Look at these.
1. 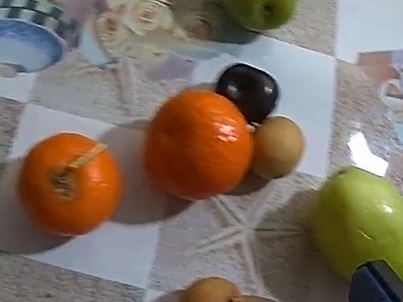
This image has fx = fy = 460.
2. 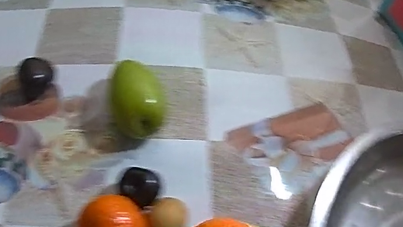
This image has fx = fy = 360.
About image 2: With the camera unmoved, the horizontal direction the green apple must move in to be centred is right.
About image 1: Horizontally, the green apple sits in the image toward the right.
